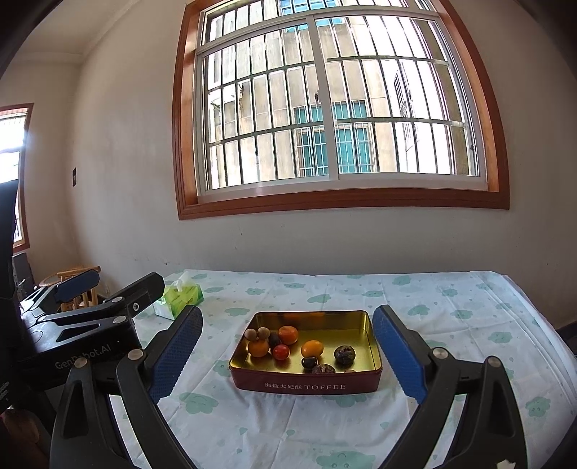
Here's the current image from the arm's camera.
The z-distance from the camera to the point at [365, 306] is 529 mm.
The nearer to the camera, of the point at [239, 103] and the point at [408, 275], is the point at [408, 275].
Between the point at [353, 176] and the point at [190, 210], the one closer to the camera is the point at [353, 176].
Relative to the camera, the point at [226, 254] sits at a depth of 1009 mm.
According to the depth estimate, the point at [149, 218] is 1141 mm from the camera.
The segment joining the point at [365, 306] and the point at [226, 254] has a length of 693 mm.
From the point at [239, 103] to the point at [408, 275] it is 1174 mm.
